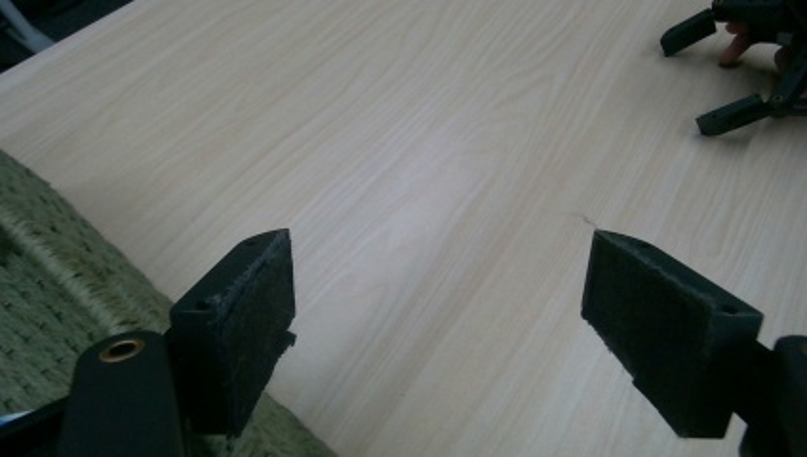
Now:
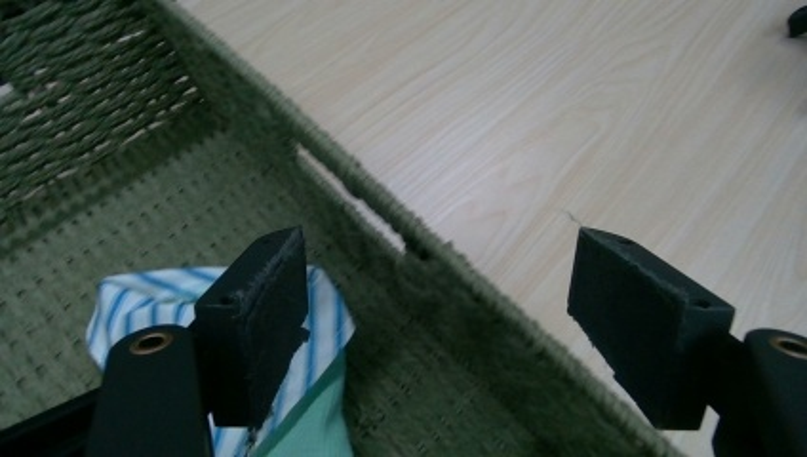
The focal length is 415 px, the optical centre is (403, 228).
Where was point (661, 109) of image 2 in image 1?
[548, 144]
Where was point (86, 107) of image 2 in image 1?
out of view
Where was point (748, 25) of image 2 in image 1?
[627, 47]
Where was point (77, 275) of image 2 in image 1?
out of view
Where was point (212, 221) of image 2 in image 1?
[44, 341]
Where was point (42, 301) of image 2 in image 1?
out of view
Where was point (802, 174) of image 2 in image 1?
[686, 200]
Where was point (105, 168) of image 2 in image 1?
out of view
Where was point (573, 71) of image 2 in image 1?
[457, 111]
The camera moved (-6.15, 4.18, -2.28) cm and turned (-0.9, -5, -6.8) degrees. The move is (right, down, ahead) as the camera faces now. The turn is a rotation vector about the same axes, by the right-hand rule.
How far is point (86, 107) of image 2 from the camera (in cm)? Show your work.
Same point in image 1: out of view, so can't triangulate
Estimated depth ≈ 26.7 cm
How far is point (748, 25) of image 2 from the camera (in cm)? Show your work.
Same point in image 1: (627, 47)
Lens distortion: small
Without the rotation = (627, 47) rotated by (0.9, 5, 6.8) degrees = (700, 61)
Shift in x = 700 - 748 = -48 px
Pixels from centre = 700 - 403 = 297 px
Depth = (focal length · move right - pixels from centre · move ahead) / shift = (415 · (-6.15) - 297 · (-2.28)) / (-48) = (-2552.25 - (-677.16)) / (-48) = -1875.09 / (-48) = 39.1 cm
